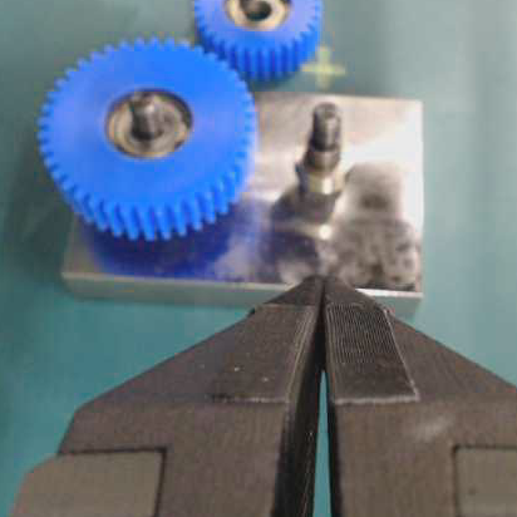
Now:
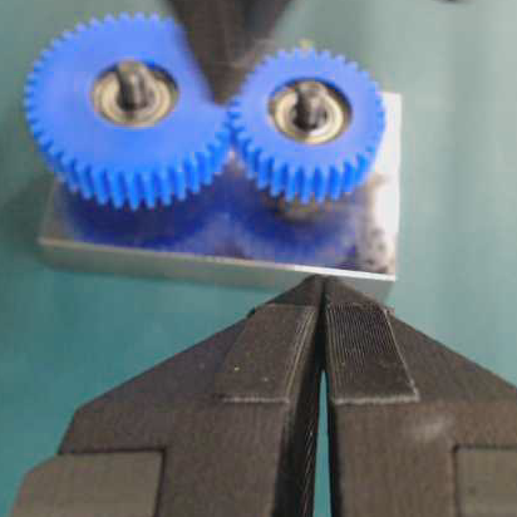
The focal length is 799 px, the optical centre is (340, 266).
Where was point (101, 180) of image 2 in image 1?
[114, 214]
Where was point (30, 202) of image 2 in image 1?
[52, 233]
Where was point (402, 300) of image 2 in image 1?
[428, 318]
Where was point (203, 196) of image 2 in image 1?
[223, 224]
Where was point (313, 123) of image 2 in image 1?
[330, 144]
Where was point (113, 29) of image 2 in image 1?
[124, 56]
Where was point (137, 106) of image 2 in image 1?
[152, 135]
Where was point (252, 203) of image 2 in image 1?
[275, 228]
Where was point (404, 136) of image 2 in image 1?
[426, 144]
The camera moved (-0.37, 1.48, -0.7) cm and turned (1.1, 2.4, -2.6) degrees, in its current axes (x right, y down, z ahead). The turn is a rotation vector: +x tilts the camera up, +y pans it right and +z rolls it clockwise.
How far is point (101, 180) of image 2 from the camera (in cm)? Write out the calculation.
Match in image 1: (114, 214)
Lens distortion: small
Without the rotation = (114, 214) rotated by (-1.1, -2.4, 2.6) degrees = (80, 218)
Disparity in y = 218 - 180 = 38 px
Pixels from centre = 218 - 266 = -48 px
Depth = (focal length * move down - pixels from centre * move ahead) / disparity = (799 * 1.48 - (-48) * (-0.7)) / 38 = (1182.52 - 33.6) / 38 = 1148.92 / 38 = 30.2 cm
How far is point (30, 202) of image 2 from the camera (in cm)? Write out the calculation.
Match in image 1: (52, 233)
Lens distortion: small
Without the rotation = (52, 233) rotated by (-1.1, -2.4, 2.6) degrees = (15, 234)
Disparity in y = 234 - 202 = 32 px
Pixels from centre = 234 - 266 = -32 px
Depth = (focal length * move down - pixels from centre * move ahead) / disparity = (799 * 1.48 - (-32) * (-0.7)) / 32 = (1182.52 - 22.4) / 32 = 1160.12 / 32 = 36.3 cm
